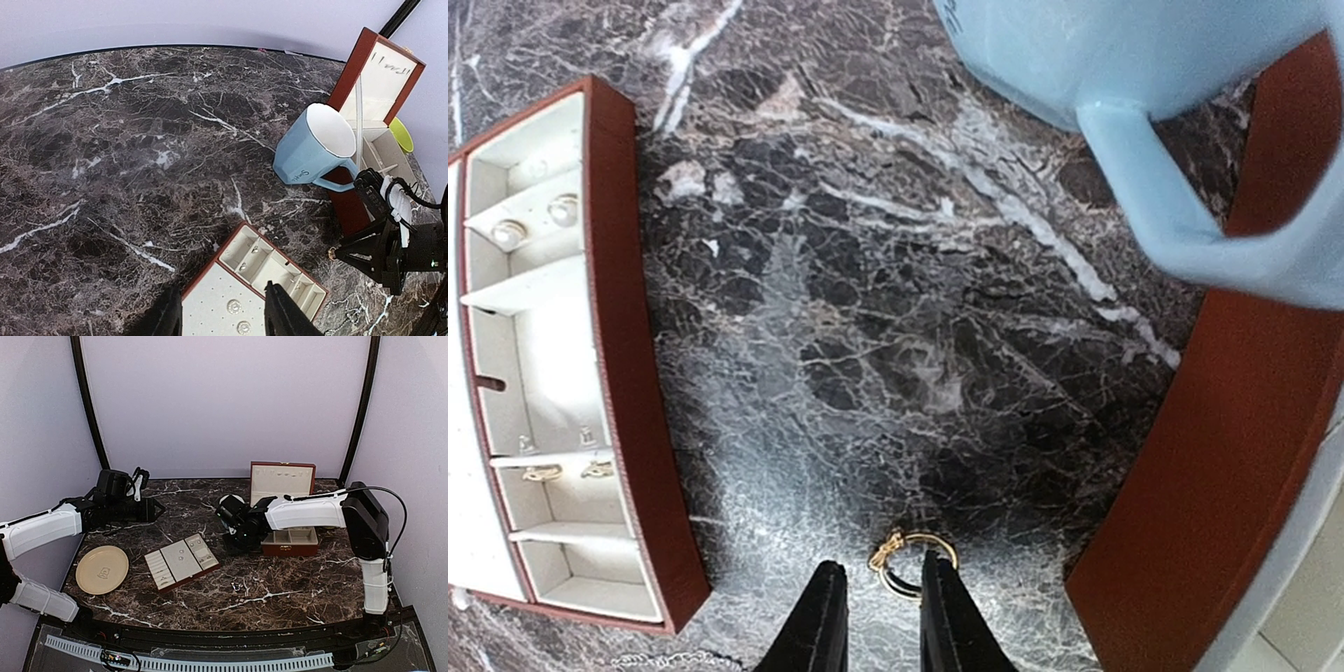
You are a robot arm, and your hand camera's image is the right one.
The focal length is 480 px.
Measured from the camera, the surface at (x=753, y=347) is 12.3 centimeters away.
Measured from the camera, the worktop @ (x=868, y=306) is 12.0 centimeters away.
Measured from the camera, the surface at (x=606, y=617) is 10.7 centimeters away.
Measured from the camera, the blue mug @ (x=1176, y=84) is 6.4 centimeters away.
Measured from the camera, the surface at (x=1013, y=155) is 11.5 centimeters away.
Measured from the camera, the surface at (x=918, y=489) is 12.0 centimeters away.
